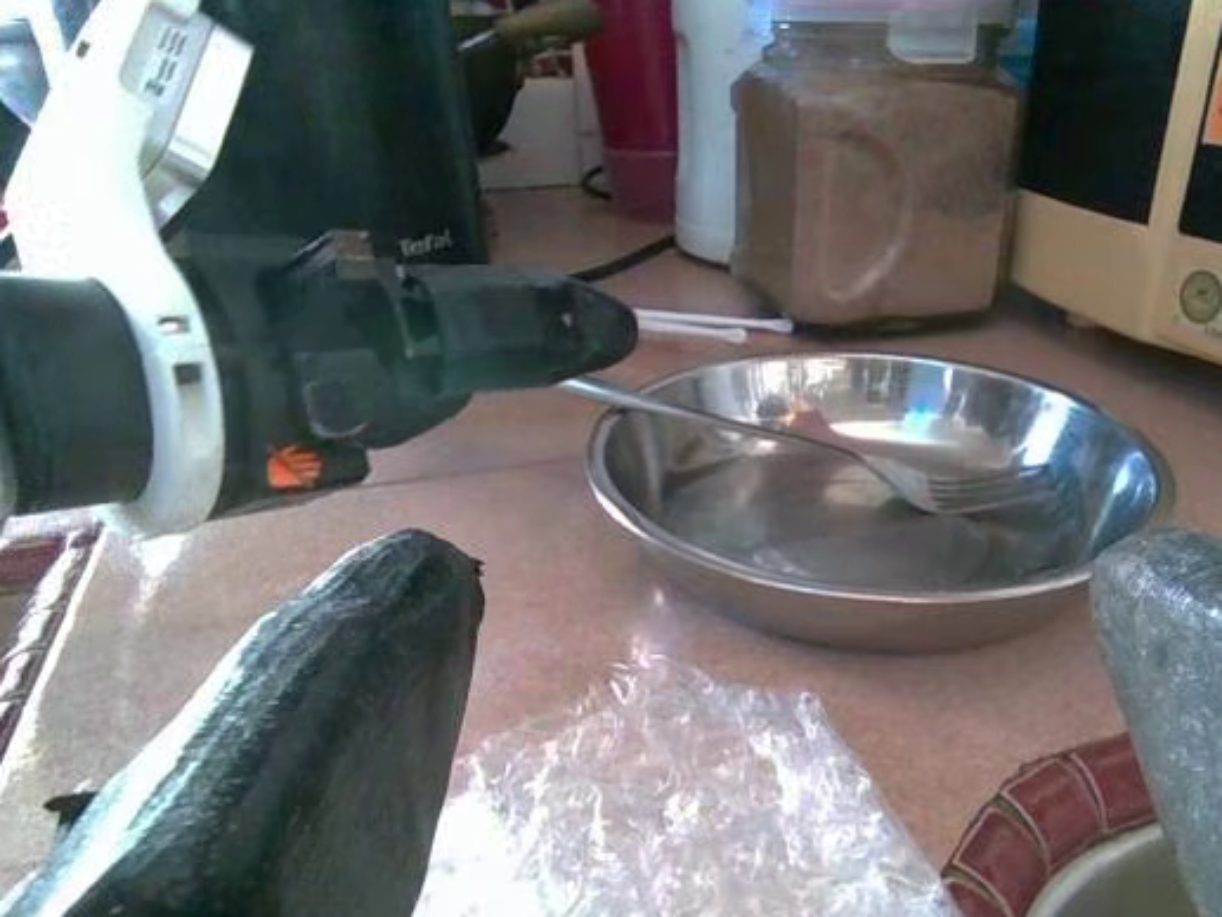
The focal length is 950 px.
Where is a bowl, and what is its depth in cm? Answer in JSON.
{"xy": [790, 540], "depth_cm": 28.4}
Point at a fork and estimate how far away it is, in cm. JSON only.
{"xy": [937, 492], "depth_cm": 30.0}
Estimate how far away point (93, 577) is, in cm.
28.0
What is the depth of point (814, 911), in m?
0.14
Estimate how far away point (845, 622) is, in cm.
22.1
